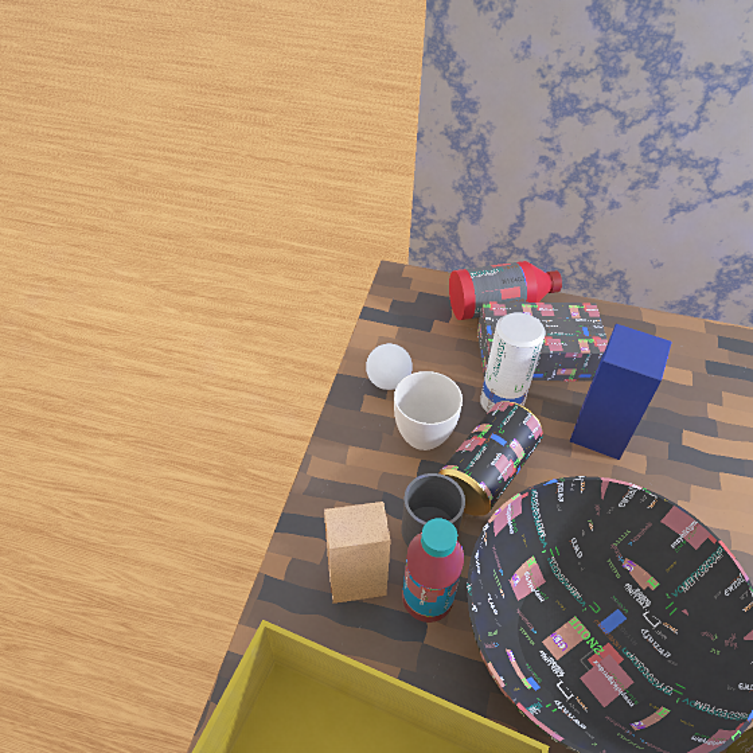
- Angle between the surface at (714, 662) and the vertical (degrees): 37
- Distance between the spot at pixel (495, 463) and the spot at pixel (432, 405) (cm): 13.0
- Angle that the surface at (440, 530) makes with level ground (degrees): 0
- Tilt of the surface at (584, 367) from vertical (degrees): 0
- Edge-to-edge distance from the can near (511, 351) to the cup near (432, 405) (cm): 4.5
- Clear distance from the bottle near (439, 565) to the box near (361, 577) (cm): 1.6
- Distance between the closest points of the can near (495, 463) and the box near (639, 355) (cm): 4.4
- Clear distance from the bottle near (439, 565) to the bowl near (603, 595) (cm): 0.5
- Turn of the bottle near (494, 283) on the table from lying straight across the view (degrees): 13
